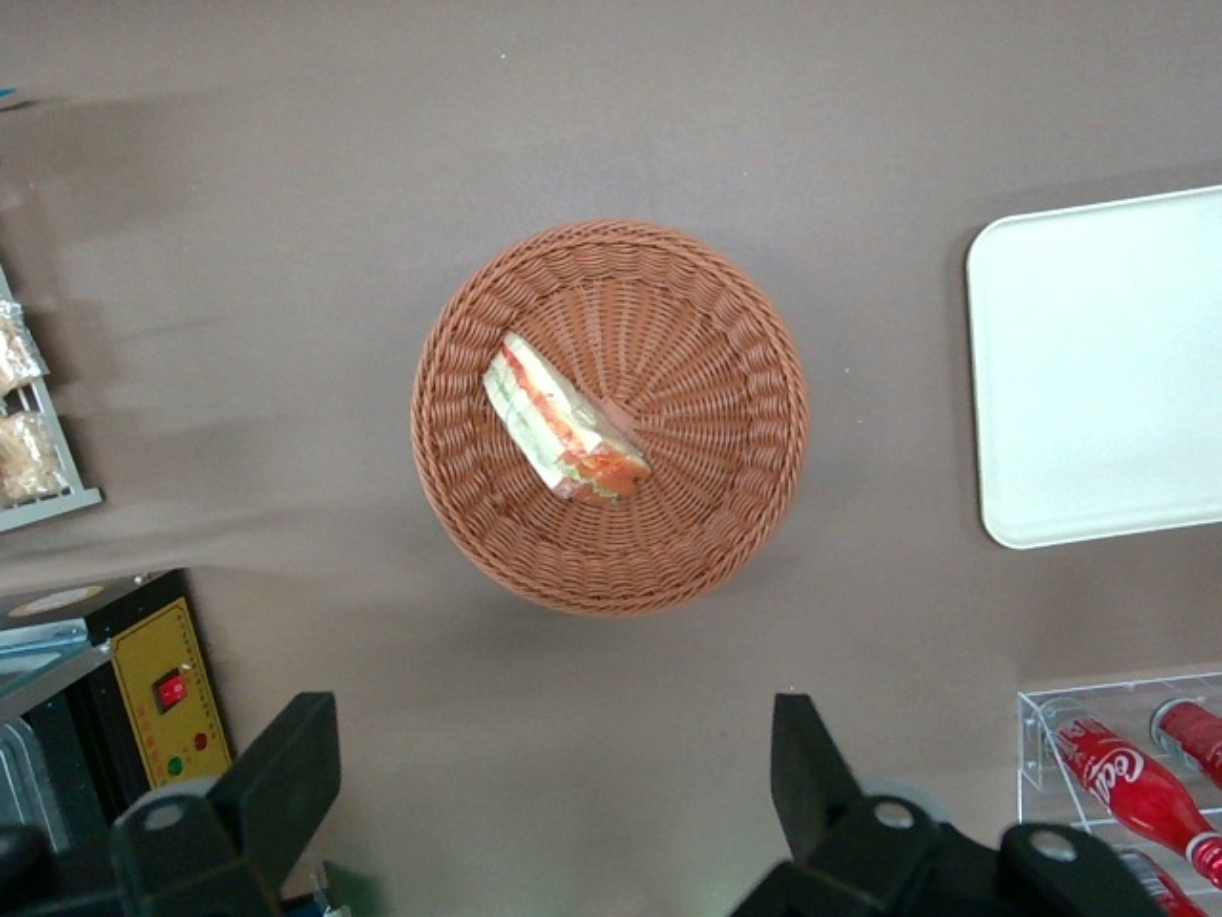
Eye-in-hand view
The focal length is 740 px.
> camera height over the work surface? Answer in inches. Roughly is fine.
24 in
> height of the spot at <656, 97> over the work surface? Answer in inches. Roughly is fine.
0 in
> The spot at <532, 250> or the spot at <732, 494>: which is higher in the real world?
the spot at <532, 250>
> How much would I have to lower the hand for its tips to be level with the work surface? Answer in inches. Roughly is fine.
18 in
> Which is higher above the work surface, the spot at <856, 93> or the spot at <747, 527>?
the spot at <747, 527>
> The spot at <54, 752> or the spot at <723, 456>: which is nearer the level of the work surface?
the spot at <723, 456>
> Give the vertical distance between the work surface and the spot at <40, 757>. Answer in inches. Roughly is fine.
6 in
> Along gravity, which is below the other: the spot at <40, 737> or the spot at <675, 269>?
the spot at <675, 269>
